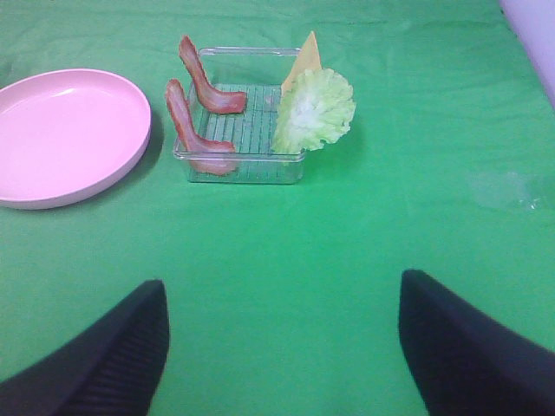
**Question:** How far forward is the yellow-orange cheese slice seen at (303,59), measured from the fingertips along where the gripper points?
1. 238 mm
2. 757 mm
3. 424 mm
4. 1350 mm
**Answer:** 3

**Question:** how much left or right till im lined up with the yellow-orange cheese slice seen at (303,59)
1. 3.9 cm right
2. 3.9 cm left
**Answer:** 1

